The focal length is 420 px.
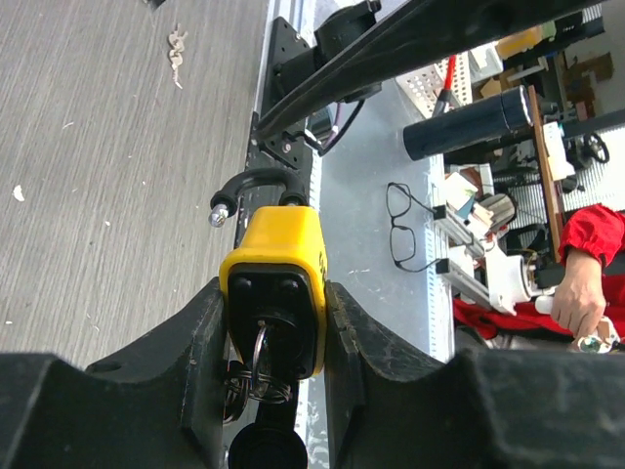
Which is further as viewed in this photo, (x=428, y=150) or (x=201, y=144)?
(x=428, y=150)

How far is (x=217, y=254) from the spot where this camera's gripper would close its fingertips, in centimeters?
25.7

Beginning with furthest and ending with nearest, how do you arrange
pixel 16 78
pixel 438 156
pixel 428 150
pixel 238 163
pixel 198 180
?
pixel 438 156 > pixel 428 150 > pixel 238 163 > pixel 198 180 > pixel 16 78

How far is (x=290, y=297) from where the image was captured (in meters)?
0.117

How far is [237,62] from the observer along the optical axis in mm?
470

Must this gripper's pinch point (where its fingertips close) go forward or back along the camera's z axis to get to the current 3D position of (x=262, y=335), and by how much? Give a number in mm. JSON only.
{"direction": "back", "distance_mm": 32}

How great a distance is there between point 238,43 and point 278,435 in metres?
0.460

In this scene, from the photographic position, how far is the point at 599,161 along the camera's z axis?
352.8cm

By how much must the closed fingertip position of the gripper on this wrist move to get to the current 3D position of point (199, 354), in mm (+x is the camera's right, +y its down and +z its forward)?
(-10, 7, -59)

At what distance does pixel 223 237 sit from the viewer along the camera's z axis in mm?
404

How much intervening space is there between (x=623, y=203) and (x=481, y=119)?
3.517 meters

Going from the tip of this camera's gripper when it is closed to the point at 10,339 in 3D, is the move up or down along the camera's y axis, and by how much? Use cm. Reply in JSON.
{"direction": "down", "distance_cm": 4.6}

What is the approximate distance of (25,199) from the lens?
26.5 centimetres

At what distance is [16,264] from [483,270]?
100.2cm

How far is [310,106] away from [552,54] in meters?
5.118

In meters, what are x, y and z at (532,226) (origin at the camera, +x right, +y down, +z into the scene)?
(1.593, -0.060, 3.178)

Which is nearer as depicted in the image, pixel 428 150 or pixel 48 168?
pixel 48 168

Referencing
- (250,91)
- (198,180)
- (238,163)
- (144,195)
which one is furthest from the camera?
(250,91)

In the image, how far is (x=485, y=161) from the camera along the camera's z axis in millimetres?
3680

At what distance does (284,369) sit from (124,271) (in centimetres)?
23.5

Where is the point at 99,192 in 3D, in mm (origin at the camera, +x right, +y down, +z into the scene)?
(-162, -31, 308)

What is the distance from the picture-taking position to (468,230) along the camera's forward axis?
954 millimetres

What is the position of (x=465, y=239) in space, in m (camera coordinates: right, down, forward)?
(0.333, 0.012, 0.952)

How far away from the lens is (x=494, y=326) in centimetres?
111.5

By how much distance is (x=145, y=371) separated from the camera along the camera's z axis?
0.068 m

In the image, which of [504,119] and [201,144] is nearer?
[201,144]

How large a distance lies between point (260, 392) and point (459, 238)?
900 millimetres
